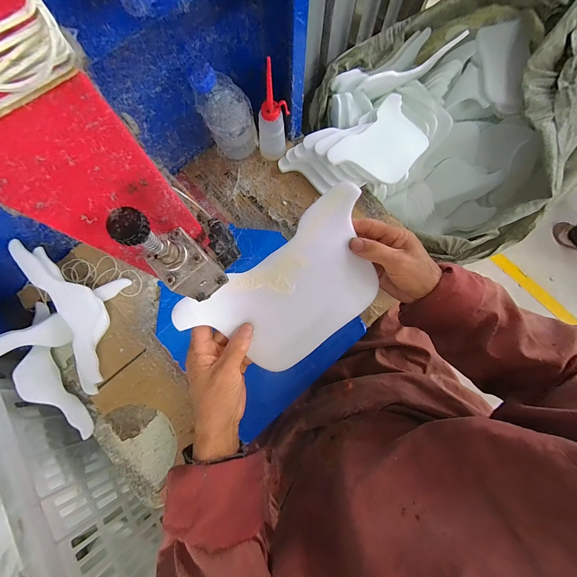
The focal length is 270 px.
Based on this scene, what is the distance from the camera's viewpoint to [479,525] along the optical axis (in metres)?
0.21

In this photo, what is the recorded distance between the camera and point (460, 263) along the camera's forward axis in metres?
0.57

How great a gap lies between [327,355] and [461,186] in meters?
0.57

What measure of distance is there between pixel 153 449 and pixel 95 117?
51.4 centimetres

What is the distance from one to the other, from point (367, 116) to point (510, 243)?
0.41 m

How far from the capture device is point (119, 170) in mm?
131

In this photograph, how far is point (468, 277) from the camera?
0.31 m

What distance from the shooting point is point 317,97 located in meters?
0.65

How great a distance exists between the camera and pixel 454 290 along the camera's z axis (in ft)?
1.00

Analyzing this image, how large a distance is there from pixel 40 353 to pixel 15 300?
4.75 inches

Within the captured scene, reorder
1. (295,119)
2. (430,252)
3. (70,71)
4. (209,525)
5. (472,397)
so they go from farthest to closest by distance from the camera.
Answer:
1. (430,252)
2. (295,119)
3. (472,397)
4. (209,525)
5. (70,71)

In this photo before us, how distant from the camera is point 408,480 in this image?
27.8 cm

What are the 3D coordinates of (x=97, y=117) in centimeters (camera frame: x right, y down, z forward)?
(-7.6, -6.8, 10.7)

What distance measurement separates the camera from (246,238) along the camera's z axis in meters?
0.52

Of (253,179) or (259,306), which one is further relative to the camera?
(253,179)

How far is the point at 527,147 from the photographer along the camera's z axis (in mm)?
590

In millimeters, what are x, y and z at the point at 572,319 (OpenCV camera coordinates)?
(1214, 133, 1158)

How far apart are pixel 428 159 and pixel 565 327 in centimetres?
50.0

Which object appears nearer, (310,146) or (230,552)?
(230,552)

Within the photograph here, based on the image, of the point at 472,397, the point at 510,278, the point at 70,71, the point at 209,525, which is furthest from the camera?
the point at 510,278

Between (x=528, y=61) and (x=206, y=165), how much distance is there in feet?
2.25

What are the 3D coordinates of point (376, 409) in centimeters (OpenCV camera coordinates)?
(13.7, 18.8, 42.0)

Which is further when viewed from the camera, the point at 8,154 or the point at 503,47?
the point at 503,47
